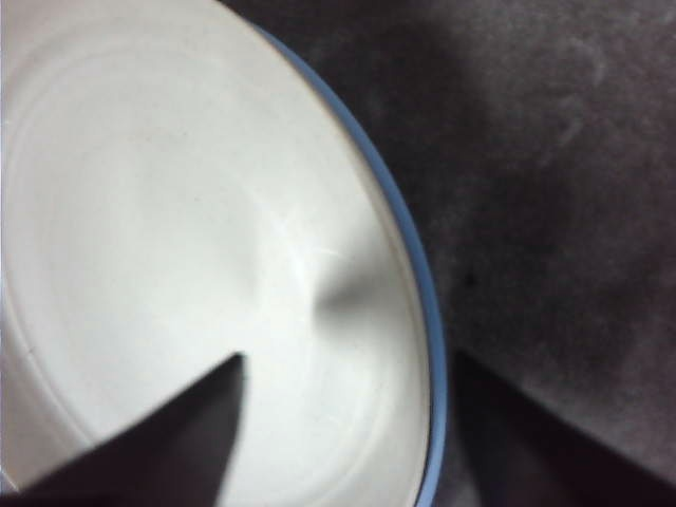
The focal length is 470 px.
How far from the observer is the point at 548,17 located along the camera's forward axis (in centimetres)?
11.1

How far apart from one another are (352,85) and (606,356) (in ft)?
0.32

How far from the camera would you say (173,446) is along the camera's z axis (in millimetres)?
81

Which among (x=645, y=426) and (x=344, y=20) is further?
(x=344, y=20)

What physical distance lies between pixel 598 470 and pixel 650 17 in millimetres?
93

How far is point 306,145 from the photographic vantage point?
0.13 meters

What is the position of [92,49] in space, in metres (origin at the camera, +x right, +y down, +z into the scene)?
(-0.078, -0.063, 0.147)

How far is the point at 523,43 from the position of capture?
11.4 cm

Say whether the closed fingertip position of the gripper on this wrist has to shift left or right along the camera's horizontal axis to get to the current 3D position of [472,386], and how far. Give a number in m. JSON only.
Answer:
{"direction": "right", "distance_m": 0.026}

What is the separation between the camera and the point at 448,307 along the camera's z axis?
0.13 meters

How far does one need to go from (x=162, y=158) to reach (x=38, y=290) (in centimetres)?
9.1

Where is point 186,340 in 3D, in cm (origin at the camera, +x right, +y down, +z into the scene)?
(-5.7, 3.2, 17.0)

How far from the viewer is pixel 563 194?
115 mm

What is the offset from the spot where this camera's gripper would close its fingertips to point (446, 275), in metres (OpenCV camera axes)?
(0.027, -0.023, 0.008)

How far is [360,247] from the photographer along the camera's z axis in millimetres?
127

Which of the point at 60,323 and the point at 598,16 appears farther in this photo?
the point at 60,323

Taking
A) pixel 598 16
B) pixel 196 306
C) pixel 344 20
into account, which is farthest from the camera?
pixel 196 306

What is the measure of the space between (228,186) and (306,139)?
0.04 metres

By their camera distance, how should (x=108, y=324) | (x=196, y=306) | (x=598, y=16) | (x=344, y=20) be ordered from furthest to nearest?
(x=108, y=324)
(x=196, y=306)
(x=344, y=20)
(x=598, y=16)

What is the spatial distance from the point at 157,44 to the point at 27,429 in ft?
0.57

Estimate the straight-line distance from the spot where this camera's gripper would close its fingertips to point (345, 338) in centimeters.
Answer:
1.5

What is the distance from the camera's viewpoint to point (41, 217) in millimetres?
186

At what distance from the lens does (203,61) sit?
0.13 meters

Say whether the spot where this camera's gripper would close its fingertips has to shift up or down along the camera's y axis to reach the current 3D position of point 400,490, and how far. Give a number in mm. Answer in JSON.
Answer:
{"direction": "down", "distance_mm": 34}

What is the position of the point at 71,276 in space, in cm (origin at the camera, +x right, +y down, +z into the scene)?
(-10.8, 1.0, 18.9)

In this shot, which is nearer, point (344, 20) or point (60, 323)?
point (344, 20)

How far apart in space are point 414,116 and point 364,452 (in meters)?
0.10
